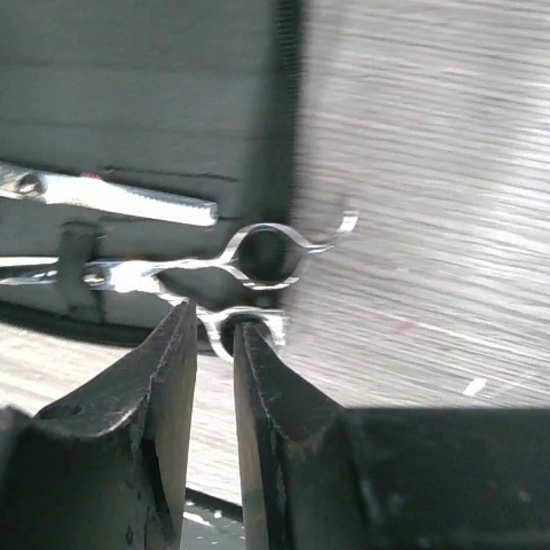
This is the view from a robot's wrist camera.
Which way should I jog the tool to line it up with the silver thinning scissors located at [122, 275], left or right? left
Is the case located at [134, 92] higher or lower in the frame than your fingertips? Higher
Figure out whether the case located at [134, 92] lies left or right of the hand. left
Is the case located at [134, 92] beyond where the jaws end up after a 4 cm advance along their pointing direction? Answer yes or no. Yes
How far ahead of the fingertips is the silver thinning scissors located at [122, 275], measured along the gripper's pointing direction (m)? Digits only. 0.045
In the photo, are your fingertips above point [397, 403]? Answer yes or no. Yes
